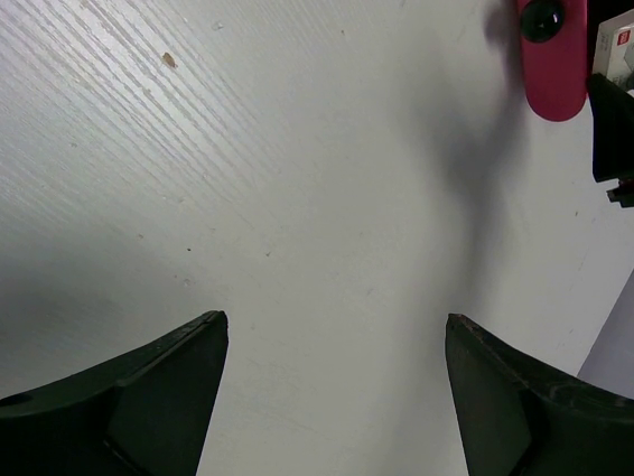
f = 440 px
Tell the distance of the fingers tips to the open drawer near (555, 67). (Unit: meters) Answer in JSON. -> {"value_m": 0.31}
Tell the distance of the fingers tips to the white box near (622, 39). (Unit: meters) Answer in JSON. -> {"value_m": 0.31}
